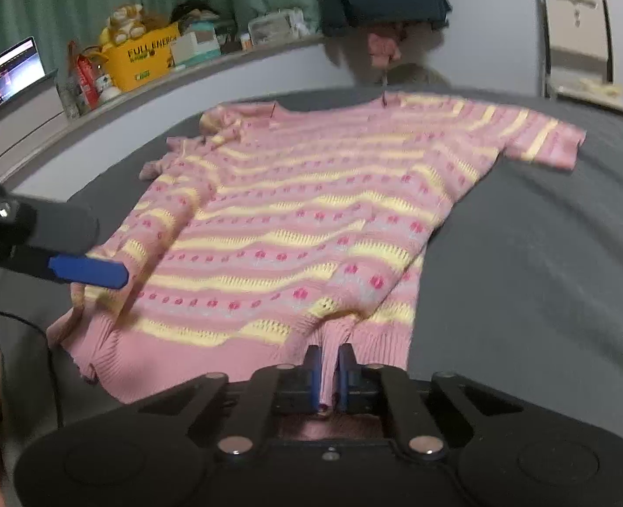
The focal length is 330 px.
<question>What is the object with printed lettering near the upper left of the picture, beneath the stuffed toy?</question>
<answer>It is a yellow container with dark lettering on its side.</answer>
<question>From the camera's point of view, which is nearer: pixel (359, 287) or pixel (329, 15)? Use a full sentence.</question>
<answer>Measured from the camera, the closer of pixel (359, 287) and pixel (329, 15) is pixel (359, 287).</answer>
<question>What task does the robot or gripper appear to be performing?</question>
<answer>Handling or folding a garment</answer>
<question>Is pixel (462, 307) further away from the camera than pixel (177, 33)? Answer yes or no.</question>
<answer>no</answer>
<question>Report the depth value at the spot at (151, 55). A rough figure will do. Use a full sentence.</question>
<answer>The spot at (151, 55) appears at a camera distance of 38 inches.</answer>
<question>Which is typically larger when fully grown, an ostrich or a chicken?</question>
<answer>An ostrich</answer>
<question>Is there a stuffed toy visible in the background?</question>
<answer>Yes, there is.</answer>
